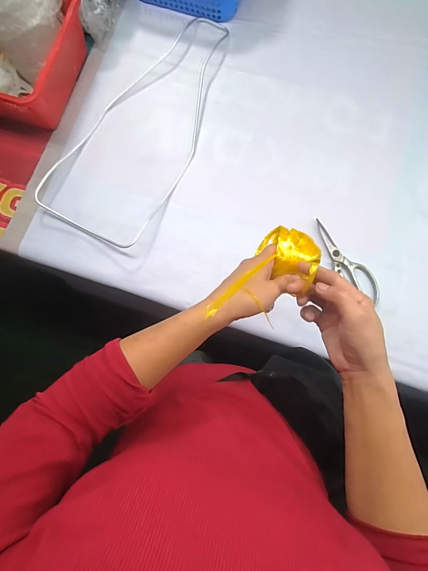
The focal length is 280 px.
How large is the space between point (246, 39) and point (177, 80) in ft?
0.642

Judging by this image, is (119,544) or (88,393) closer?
(119,544)

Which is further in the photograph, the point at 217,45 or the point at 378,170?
the point at 217,45

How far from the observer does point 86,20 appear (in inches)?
24.22

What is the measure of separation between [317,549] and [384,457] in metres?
0.145

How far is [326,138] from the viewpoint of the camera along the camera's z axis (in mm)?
632

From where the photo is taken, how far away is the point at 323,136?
2.077 feet

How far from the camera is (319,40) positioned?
2.206ft

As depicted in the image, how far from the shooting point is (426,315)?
1.855 feet

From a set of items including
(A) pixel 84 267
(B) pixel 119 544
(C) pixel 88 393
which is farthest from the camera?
(A) pixel 84 267

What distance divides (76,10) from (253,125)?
434 mm

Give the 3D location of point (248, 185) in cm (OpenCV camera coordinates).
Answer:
(7.9, -22.6, 64.4)

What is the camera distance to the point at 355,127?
61.7 centimetres

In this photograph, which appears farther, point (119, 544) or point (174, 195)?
point (174, 195)

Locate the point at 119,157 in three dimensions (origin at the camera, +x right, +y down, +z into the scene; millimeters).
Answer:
(-207, -281, 623)

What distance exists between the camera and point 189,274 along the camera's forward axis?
60.4 centimetres

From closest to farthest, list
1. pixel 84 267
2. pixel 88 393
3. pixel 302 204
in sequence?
1. pixel 88 393
2. pixel 84 267
3. pixel 302 204

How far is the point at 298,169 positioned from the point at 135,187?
0.366 metres

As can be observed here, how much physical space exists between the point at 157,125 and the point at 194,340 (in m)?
0.562

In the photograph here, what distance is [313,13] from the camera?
69.9 cm

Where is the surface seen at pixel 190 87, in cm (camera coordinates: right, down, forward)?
(-5.6, -46.5, 66.7)

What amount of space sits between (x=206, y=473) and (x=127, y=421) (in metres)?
0.135

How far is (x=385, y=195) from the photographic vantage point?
1.999 feet
